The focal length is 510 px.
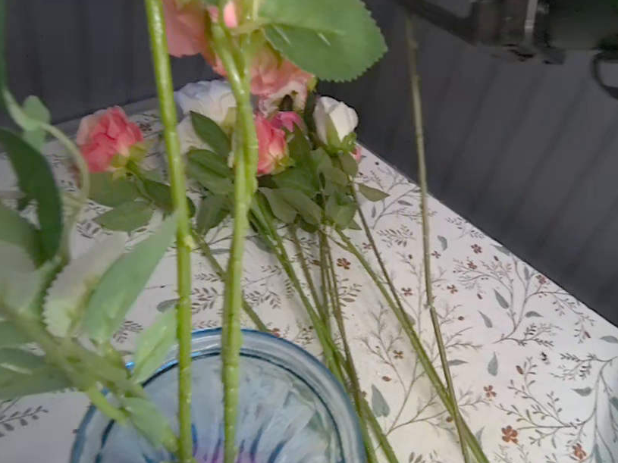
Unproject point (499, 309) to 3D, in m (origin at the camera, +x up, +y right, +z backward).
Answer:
(-0.089, 0.234, -0.585)

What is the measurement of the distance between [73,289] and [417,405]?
1.292ft

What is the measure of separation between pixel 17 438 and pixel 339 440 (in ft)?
0.969

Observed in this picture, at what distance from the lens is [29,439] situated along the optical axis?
40.2 centimetres

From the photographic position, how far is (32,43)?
2.021ft

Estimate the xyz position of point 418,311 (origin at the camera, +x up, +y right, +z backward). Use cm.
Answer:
(-8.6, 12.7, -55.9)

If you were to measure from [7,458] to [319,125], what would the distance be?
432 millimetres

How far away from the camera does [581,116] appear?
60.5 centimetres

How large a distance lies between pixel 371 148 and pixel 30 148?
75.1 cm

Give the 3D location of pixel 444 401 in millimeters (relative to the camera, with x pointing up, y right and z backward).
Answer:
(-154, 133, -467)

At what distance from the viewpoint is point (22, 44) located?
0.608 metres

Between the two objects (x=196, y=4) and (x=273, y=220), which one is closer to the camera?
(x=196, y=4)

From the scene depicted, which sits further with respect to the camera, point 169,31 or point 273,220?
point 273,220

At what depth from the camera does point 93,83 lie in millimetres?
695

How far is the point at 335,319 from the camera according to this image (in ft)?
1.651

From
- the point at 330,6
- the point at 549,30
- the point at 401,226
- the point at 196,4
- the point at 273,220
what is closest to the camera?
the point at 330,6

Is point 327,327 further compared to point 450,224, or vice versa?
point 450,224

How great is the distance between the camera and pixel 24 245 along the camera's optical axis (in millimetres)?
129

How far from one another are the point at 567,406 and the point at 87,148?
567 millimetres

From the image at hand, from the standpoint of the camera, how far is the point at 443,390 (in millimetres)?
481

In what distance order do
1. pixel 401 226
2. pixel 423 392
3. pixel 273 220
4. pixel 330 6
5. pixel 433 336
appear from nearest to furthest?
pixel 330 6, pixel 423 392, pixel 433 336, pixel 273 220, pixel 401 226

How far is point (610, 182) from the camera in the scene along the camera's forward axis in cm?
60.8

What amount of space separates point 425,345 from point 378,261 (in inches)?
4.65
